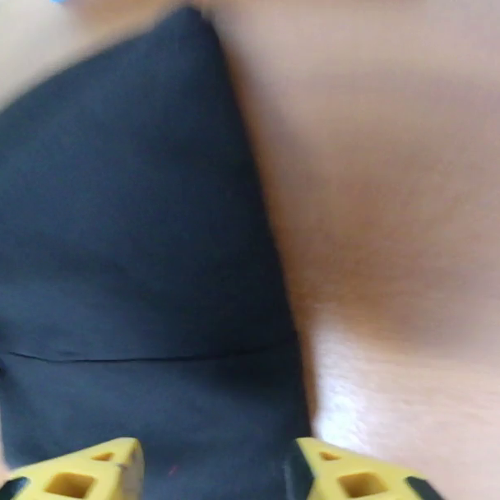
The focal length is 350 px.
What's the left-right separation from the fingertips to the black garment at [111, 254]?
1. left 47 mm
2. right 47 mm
1
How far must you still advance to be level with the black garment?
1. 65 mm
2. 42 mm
1
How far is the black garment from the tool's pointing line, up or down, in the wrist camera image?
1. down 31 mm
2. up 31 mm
2
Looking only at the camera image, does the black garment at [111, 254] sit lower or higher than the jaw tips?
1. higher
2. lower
1
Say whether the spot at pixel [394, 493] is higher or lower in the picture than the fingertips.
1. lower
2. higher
1
